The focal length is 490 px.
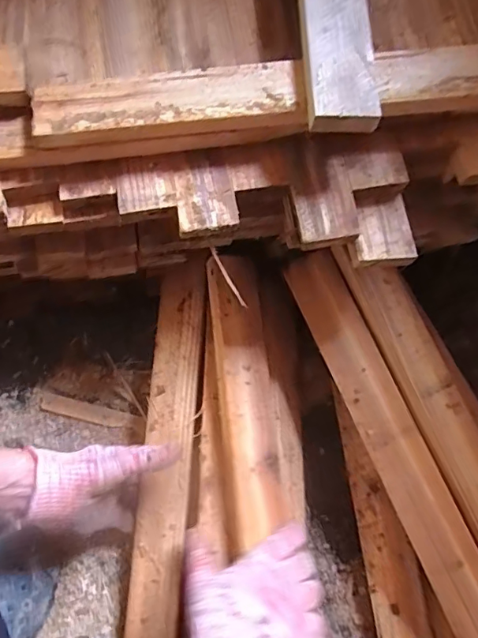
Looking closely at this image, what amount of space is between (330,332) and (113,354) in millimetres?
262

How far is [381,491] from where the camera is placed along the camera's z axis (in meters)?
0.55

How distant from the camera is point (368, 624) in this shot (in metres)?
0.55

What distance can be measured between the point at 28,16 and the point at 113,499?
500 mm

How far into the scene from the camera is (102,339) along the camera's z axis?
1.975 ft

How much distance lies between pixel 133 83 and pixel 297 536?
0.44 m

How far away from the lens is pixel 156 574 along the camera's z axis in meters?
0.49

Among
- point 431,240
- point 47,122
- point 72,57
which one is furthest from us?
point 431,240

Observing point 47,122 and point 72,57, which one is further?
point 72,57

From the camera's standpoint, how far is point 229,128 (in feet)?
1.41

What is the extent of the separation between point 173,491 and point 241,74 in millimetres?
409

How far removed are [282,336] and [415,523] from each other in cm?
23.4

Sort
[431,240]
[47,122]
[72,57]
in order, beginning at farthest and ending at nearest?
[431,240] → [72,57] → [47,122]

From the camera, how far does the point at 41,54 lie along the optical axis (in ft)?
1.52

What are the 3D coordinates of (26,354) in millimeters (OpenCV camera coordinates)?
(-272, 46, 579)

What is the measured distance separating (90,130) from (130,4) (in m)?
0.18

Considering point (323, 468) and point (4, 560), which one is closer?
point (4, 560)

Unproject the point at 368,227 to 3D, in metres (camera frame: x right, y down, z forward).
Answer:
(0.110, -0.082, 0.467)

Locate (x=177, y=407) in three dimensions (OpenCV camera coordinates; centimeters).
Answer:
(-7.5, 9.9, 53.7)

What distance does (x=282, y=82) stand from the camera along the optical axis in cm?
42.7

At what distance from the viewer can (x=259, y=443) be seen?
0.50 metres

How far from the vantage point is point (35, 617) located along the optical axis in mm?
482
